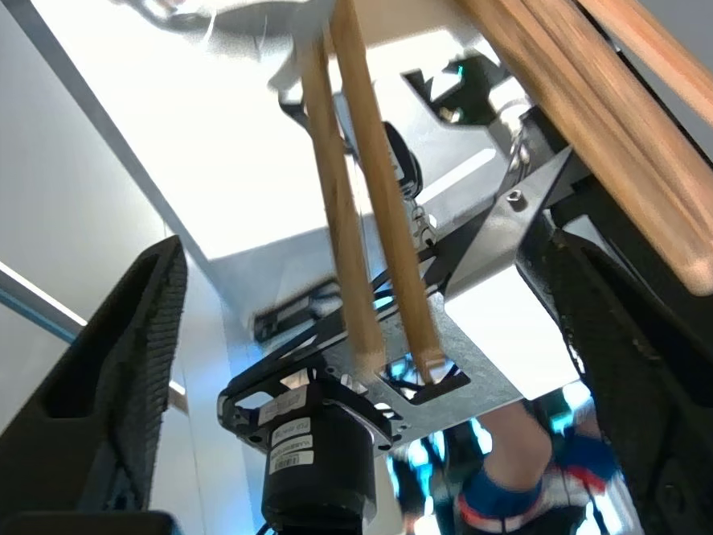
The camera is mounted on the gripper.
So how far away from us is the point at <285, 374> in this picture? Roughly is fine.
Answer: 39 cm
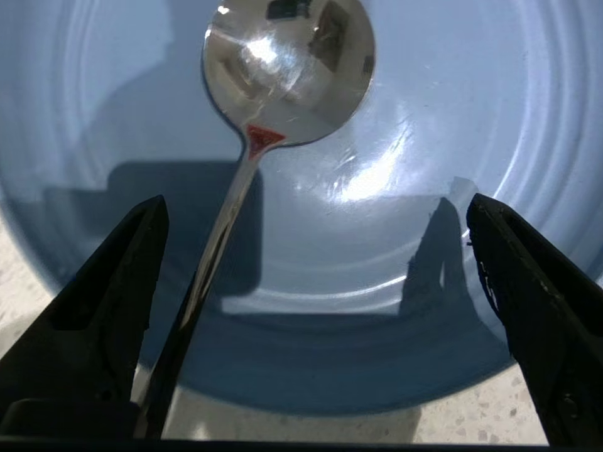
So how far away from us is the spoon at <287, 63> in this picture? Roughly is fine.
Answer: 12 cm
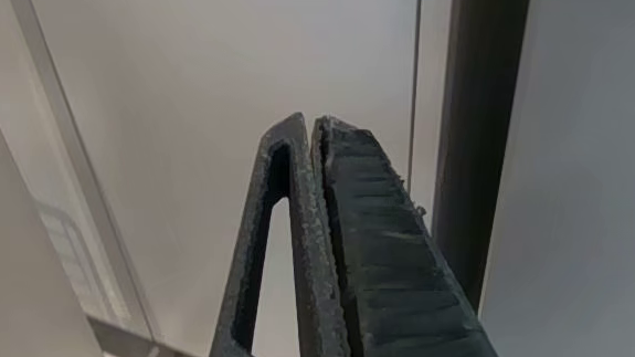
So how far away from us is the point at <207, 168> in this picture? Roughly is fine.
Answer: 59 cm
